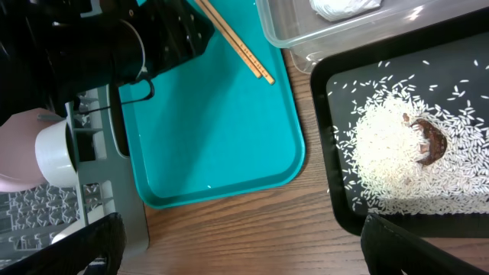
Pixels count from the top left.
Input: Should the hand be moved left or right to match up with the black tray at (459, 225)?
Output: That's right.
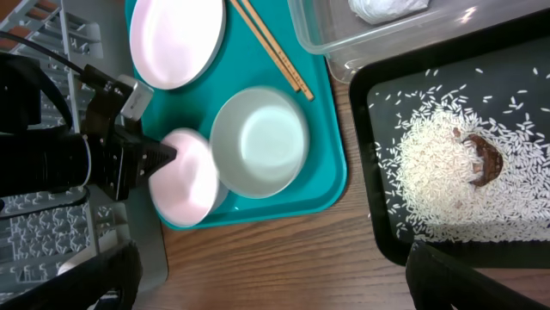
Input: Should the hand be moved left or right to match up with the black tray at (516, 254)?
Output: That's right.
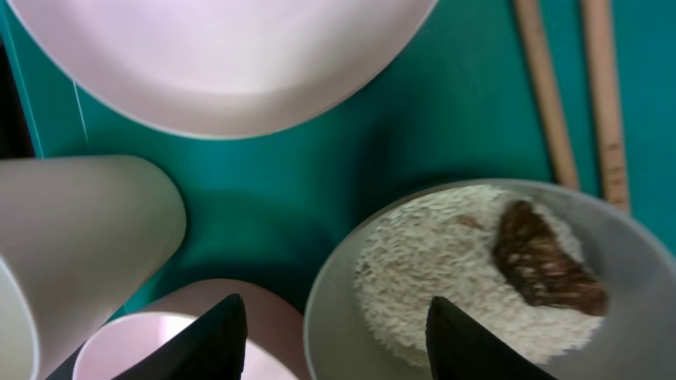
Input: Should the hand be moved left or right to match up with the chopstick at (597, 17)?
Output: That's right.
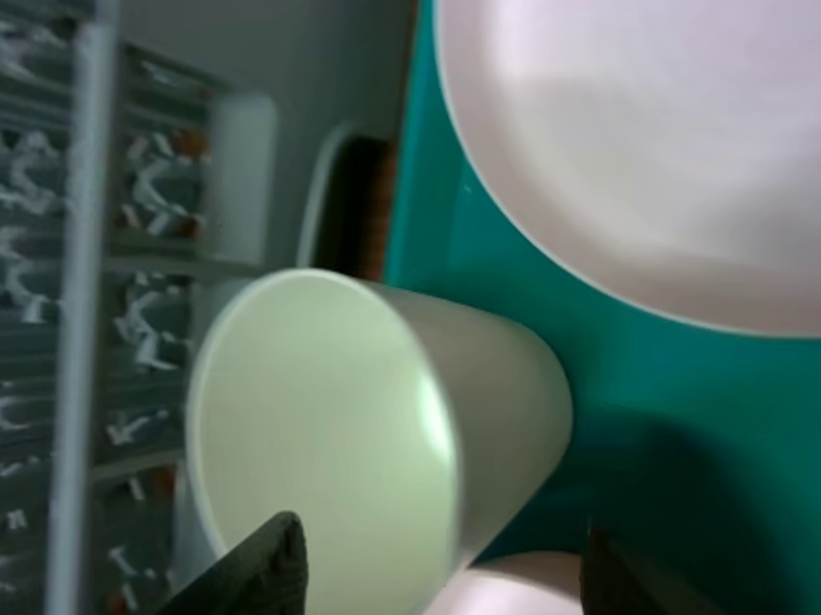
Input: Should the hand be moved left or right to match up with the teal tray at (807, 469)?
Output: That's right.
